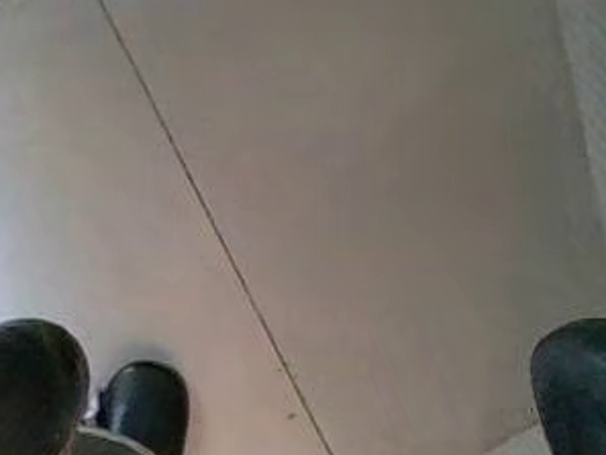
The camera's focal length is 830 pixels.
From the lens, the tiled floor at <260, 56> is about 0.568 meters away.
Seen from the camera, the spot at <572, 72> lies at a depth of 0.593 meters.
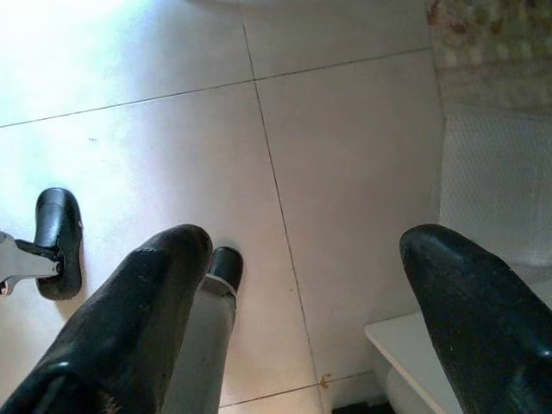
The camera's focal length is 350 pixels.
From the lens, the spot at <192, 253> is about 0.091 meters away.
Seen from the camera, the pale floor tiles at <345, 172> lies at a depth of 0.633 meters.
